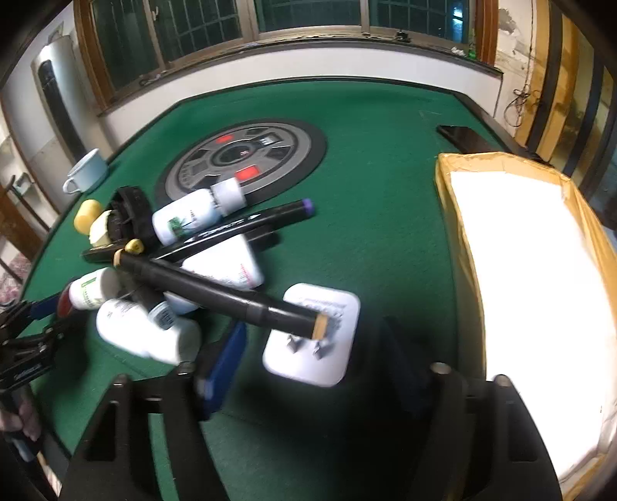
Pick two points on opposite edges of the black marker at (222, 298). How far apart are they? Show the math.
Physical size ≈ 1.5 cm
Endpoints: (218, 313), (227, 285)
Size in pixels = √((227 − 218)² + (313 − 285)²) = 29 px
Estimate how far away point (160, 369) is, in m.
0.126
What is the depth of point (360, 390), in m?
0.115
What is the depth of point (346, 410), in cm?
10.9
